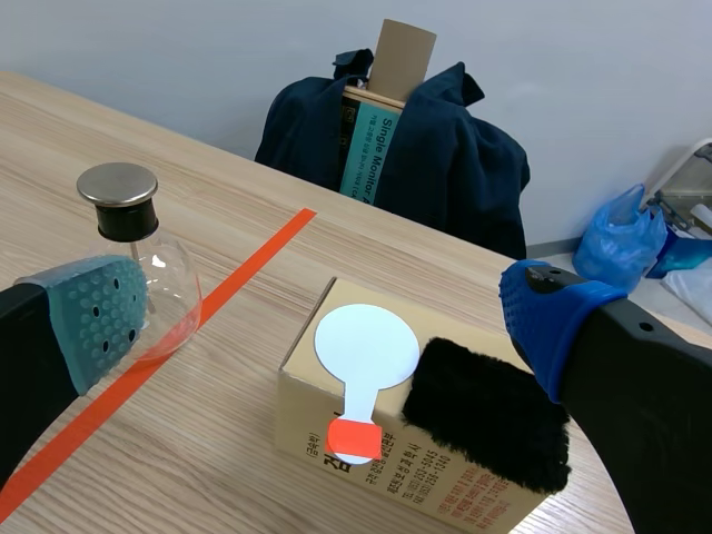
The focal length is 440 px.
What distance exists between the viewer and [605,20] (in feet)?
3.92

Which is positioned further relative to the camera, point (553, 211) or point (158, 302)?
point (553, 211)

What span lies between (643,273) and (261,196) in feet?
5.50

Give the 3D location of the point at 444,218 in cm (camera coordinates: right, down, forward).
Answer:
(12.2, -6.9, 65.2)

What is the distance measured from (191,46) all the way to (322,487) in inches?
34.62

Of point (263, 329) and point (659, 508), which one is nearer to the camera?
point (659, 508)

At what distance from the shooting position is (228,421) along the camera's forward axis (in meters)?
0.34

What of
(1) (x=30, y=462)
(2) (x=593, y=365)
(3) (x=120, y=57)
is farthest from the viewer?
(3) (x=120, y=57)

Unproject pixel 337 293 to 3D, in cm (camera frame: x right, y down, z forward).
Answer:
(-1.8, 2.1, 31.9)

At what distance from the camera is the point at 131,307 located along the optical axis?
103 mm

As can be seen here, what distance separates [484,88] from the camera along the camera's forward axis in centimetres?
120.3

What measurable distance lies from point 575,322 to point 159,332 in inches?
13.08

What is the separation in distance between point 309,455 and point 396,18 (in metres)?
0.97

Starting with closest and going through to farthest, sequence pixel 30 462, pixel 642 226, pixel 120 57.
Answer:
pixel 30 462 < pixel 120 57 < pixel 642 226

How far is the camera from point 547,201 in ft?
5.34

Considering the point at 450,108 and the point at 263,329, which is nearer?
the point at 263,329

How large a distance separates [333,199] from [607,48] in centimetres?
114.3

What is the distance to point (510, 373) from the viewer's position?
0.28 metres

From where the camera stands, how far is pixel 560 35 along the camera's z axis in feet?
3.85

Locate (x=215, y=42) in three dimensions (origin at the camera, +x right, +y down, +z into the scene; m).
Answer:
(-0.302, -0.454, 0.881)

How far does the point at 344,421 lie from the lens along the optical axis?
0.24 m

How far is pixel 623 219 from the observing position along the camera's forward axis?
1760mm

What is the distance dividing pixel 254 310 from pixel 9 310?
1.181 feet
